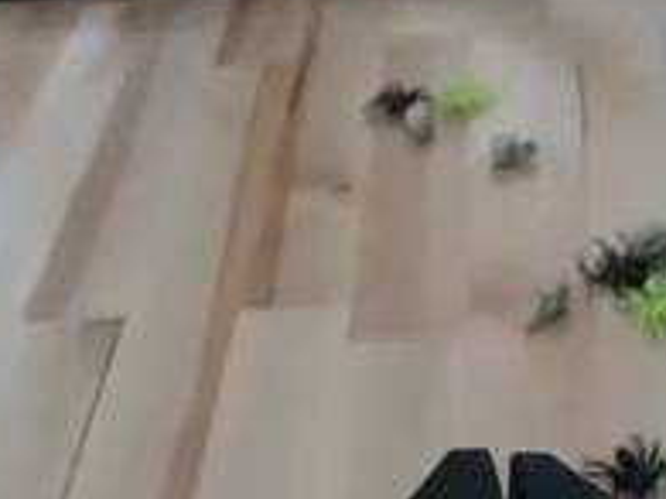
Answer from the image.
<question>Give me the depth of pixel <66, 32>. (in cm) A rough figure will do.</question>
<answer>roughly 62 cm</answer>
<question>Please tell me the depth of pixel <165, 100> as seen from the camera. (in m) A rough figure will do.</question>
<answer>roughly 0.55 m</answer>
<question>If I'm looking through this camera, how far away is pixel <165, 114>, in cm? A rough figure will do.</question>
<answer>roughly 54 cm</answer>
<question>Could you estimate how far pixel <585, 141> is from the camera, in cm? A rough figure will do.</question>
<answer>roughly 47 cm</answer>
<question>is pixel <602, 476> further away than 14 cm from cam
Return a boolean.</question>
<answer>true</answer>
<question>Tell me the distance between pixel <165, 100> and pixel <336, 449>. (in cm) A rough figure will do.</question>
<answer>roughly 25 cm</answer>
